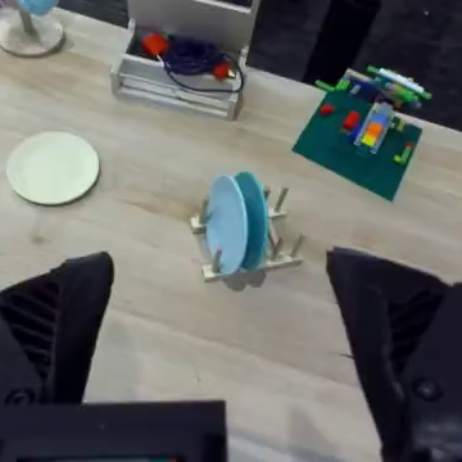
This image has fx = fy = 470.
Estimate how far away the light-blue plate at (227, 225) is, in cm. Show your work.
True size ~ 11.0 cm
Edge pixels: (226, 176), (226, 273)
Size in the image = 273 - 176 = 97 px
Depth = focal length * true size / size in the image = 470 * 11.0 / 97 = 53.3 cm
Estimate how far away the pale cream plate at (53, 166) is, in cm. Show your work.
True size ~ 11.7 cm
Edge pixels: (7, 168), (99, 168)
Size in the image = 99 - 7 = 92 px
Depth = focal length * true size / size in the image = 470 * 11.7 / 92 = 59.8 cm
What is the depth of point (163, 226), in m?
0.598
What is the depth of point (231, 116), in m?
0.691
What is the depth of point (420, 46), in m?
2.156
